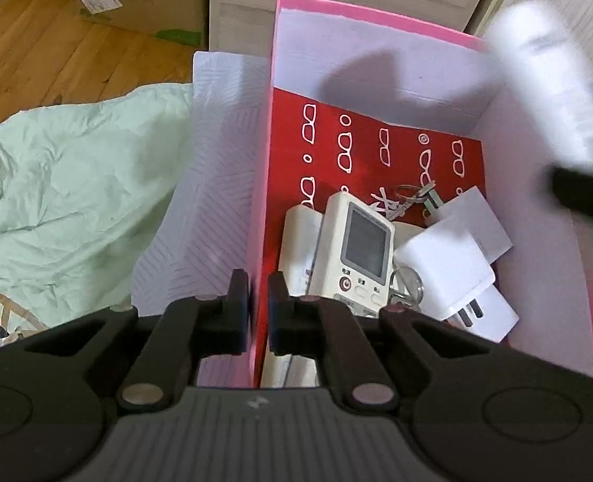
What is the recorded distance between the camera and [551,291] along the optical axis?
0.225 meters

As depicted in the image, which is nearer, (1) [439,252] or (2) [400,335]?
(2) [400,335]

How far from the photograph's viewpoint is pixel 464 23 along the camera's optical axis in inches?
21.97

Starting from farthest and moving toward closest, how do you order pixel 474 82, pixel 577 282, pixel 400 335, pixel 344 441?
1. pixel 474 82
2. pixel 577 282
3. pixel 400 335
4. pixel 344 441

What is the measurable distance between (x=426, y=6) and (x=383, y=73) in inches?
15.69

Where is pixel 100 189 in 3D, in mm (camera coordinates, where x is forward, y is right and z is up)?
(597, -327, 81)

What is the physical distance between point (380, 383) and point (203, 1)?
2.583ft

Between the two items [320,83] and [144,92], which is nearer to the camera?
[320,83]

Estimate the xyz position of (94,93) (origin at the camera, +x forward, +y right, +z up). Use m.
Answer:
(0.696, -0.416, 0.298)

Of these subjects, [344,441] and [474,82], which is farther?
[474,82]

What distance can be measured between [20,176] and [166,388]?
666mm

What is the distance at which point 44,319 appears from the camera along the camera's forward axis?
50.6 centimetres

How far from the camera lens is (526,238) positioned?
0.258 meters

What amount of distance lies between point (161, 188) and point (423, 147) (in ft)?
1.496

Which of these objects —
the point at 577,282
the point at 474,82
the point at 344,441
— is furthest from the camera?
the point at 474,82

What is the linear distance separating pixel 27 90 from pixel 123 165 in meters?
0.347

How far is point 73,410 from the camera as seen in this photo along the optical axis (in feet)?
0.175

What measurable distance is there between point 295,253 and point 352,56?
15.4 centimetres

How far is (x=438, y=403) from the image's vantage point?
0.061 m

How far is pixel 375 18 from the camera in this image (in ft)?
0.773

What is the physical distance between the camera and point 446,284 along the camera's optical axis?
22.8cm

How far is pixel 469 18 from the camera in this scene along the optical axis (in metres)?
0.547

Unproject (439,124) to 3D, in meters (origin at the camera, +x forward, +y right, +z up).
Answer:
(0.326, 0.130, 0.100)
